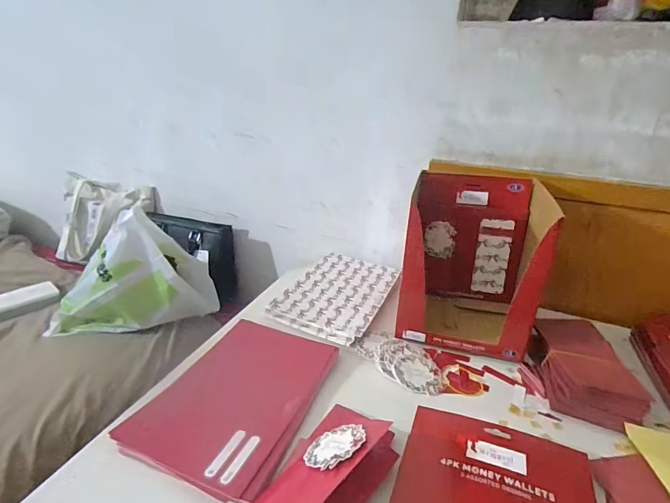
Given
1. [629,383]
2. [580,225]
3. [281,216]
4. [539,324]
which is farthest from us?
[281,216]

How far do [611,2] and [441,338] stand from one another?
0.792 metres

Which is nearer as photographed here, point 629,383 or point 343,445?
point 343,445

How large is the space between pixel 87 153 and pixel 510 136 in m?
1.175

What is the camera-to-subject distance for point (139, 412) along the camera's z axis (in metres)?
0.480

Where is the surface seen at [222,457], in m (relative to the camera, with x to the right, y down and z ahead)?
(-0.124, 0.227, 0.428)

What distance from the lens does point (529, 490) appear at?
40.5 cm

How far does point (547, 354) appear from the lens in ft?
1.933

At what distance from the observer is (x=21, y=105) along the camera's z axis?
1.085m

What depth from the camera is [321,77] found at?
850 mm

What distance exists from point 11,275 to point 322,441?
45.31 inches

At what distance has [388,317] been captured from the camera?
691mm

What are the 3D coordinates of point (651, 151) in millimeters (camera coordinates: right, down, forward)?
(569, -180, 699)

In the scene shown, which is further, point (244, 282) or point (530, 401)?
point (244, 282)

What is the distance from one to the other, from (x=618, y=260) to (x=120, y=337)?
1.002 metres

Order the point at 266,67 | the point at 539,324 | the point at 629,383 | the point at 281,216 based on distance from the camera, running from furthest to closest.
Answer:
the point at 281,216
the point at 266,67
the point at 539,324
the point at 629,383

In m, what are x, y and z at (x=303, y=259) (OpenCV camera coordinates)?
(-0.081, 0.021, 0.987)

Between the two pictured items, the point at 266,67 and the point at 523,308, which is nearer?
the point at 523,308

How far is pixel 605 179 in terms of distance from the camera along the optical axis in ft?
2.336

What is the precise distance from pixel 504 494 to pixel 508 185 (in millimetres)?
502

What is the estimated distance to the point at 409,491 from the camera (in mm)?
407

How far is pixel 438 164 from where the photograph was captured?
76.9 centimetres

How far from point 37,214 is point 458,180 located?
1246mm
